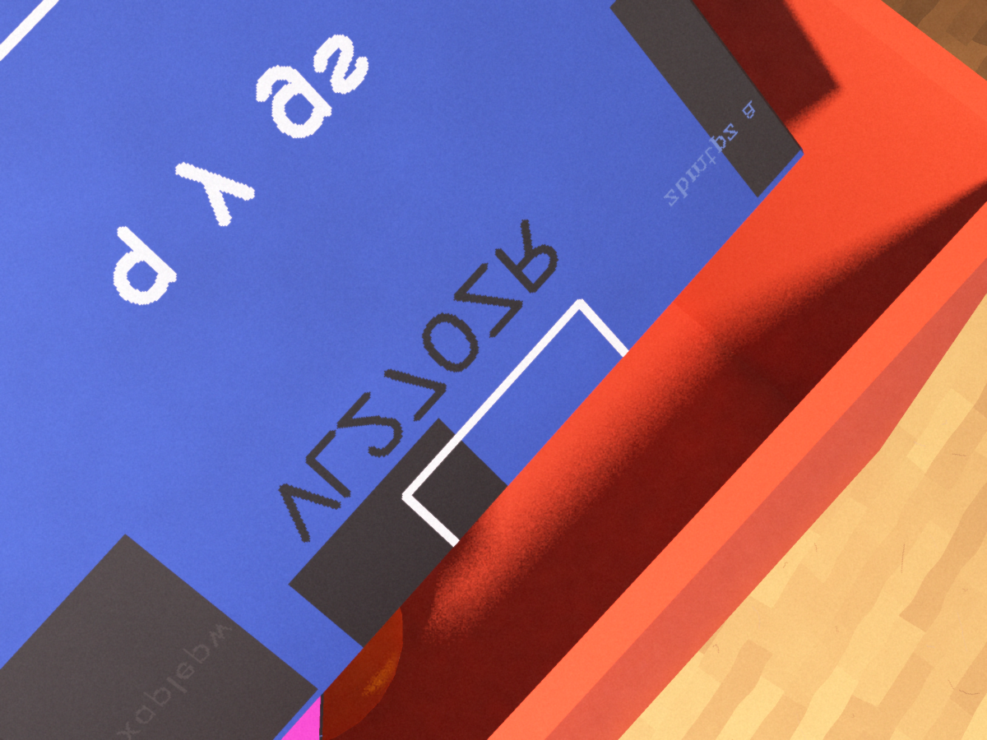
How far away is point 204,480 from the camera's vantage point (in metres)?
0.36

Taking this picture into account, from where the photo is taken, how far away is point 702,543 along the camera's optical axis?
14.80 inches

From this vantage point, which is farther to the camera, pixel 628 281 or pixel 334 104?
pixel 628 281

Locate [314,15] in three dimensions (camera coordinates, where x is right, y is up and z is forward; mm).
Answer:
(-34, 67, 339)

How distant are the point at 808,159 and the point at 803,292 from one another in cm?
7.1

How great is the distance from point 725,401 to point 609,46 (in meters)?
0.26

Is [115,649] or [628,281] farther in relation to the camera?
[628,281]

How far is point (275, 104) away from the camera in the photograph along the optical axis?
34.1cm

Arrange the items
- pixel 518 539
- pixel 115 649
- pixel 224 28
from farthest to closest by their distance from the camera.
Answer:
1. pixel 518 539
2. pixel 115 649
3. pixel 224 28

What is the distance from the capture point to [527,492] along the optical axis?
605 millimetres

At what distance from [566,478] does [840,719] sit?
118 millimetres

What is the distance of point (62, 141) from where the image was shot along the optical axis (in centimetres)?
32.4

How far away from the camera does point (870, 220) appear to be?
484mm

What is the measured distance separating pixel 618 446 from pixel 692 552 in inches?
9.29

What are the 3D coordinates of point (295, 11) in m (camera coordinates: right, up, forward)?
(-0.037, 0.067, 0.337)

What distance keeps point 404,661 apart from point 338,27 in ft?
0.95

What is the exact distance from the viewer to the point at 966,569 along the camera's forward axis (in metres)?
0.60

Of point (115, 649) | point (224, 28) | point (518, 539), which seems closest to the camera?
point (224, 28)

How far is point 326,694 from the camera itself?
523 mm

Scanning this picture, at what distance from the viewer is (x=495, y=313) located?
1.235 feet

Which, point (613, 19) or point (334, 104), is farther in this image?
point (613, 19)

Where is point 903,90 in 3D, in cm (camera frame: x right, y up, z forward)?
(9.7, 6.6, 42.6)

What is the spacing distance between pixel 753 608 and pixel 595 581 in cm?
5.3
